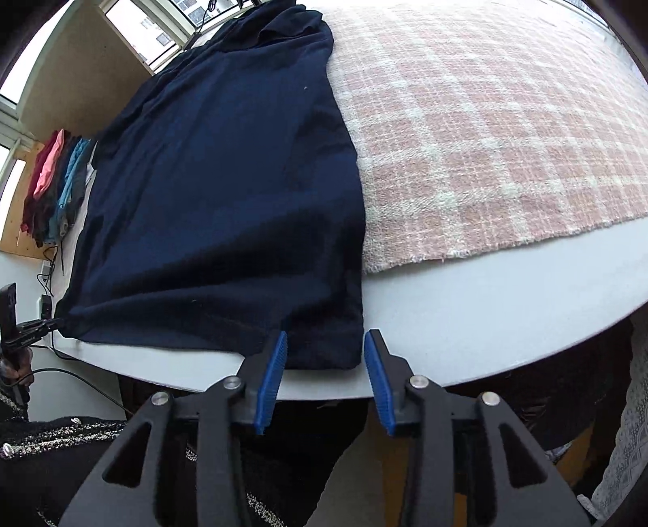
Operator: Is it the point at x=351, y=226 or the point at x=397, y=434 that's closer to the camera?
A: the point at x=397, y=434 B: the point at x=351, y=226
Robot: A
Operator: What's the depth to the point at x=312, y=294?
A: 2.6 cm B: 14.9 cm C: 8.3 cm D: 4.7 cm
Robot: B
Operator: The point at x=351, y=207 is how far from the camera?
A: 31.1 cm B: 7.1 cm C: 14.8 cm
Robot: C
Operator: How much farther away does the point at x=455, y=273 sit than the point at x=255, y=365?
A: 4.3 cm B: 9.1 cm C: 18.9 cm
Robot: A
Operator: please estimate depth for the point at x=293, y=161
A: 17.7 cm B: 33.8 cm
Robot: A
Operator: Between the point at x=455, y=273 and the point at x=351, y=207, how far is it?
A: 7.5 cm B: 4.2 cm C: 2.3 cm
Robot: A
